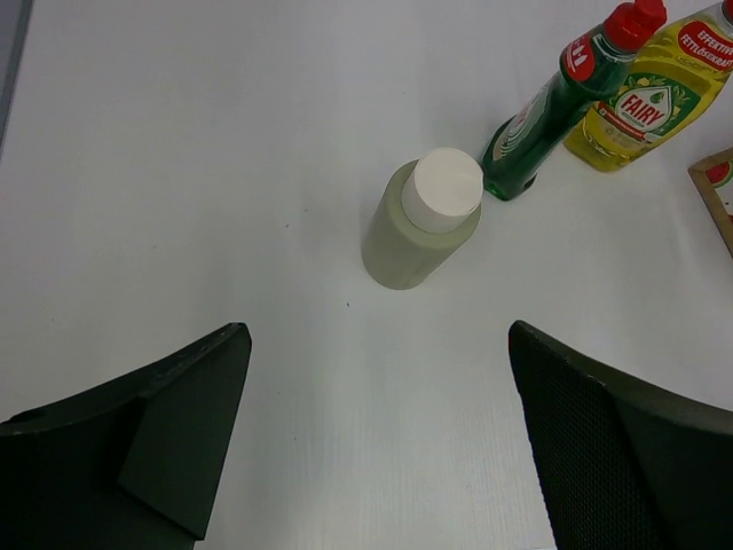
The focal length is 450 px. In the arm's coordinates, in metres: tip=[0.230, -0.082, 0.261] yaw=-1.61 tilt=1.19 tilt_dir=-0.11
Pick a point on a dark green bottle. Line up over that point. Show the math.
Dark green bottle: at (597, 62)
Where the gripper would land: (328, 386)
Gap right in the picture: about 0.164 m
Gap up in the picture: about 0.206 m
Picture right, in the arm's axes = (cos(yaw), sin(yaw)) = (cos(-1.61), sin(-1.61)) = (-0.039, -0.999)
Picture up, in the arm's axes = (-sin(yaw), cos(yaw)) = (0.999, -0.039)
Move = gap right * picture right + gap up * picture up = 0.164 * (-0.039, -0.999) + 0.206 * (0.999, -0.039) = (0.199, -0.172) m
Goal = tip + move = (0.230, -0.082) + (0.199, -0.172) = (0.429, -0.254) m
Distance to move = sqrt(0.199^2 + (-0.172)^2) = 0.263 m
Lined up before the move (within 0.02 m)? 0.263 >= 0.02, so no
